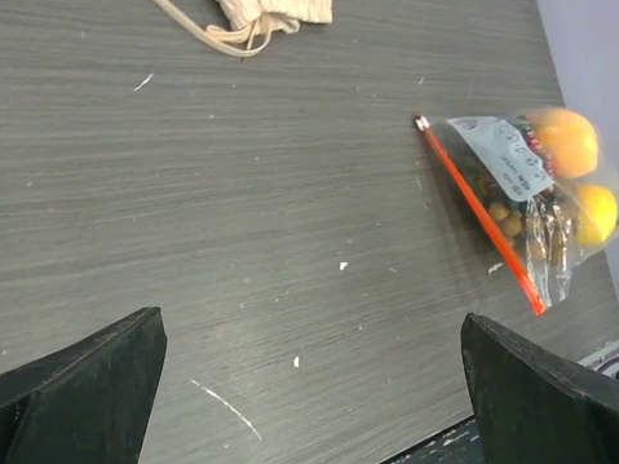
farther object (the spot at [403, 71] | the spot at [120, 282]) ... the spot at [403, 71]
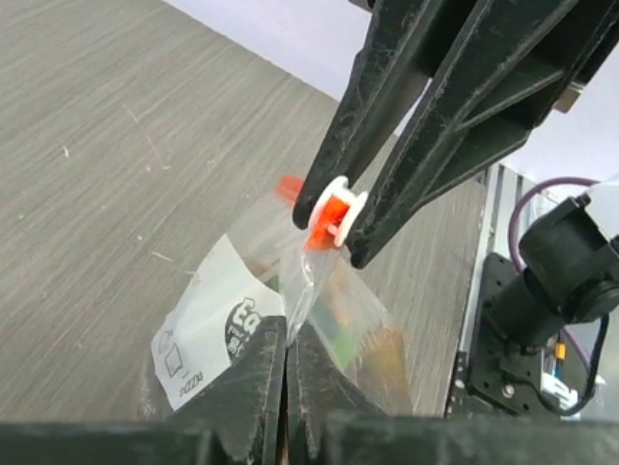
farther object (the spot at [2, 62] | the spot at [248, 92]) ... the spot at [248, 92]
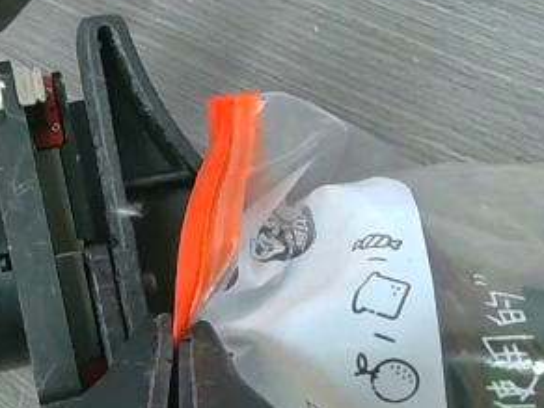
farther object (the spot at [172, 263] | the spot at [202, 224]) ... the spot at [172, 263]
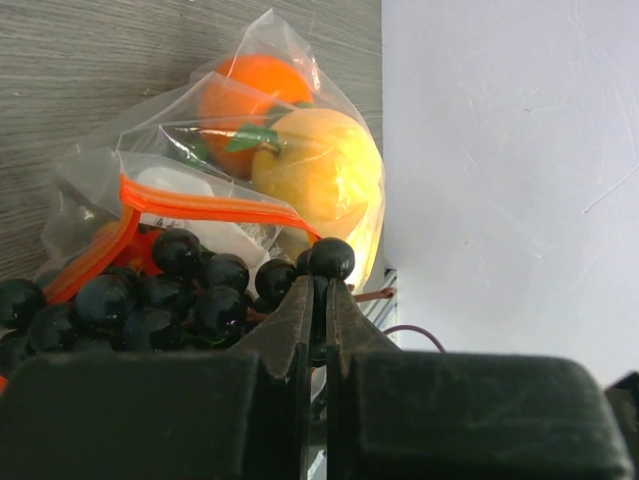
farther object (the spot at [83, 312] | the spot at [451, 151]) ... the spot at [451, 151]
